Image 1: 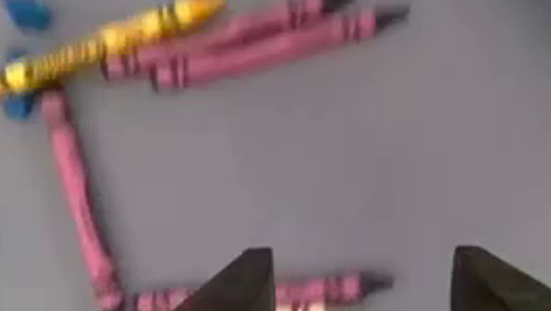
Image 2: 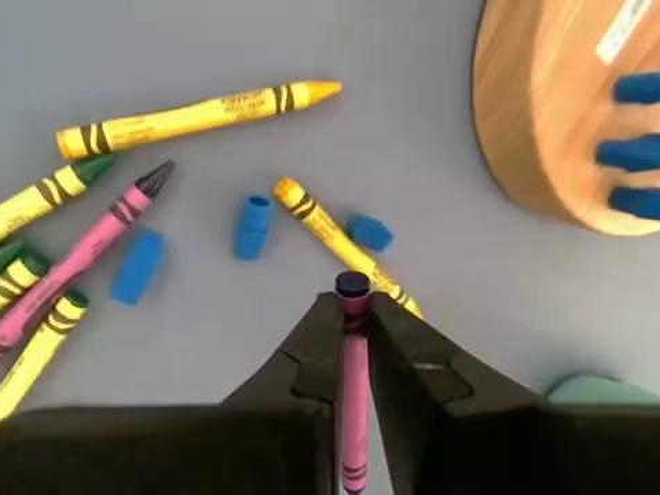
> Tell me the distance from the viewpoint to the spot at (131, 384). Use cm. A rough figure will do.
16 centimetres.
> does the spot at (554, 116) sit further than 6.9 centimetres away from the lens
Yep.
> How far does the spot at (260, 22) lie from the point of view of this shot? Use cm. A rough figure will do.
14 centimetres.
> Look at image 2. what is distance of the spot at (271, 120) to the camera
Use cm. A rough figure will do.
16 centimetres.
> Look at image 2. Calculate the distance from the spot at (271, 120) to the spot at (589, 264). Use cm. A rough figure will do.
18 centimetres.
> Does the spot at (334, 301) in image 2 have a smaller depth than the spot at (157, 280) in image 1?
Yep.
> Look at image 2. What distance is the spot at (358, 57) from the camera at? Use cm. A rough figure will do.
16 centimetres.
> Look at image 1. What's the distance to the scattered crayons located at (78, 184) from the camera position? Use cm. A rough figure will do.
24 centimetres.
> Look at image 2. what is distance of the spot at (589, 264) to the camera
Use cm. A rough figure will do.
24 centimetres.
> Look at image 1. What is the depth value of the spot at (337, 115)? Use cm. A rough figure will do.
24 centimetres.
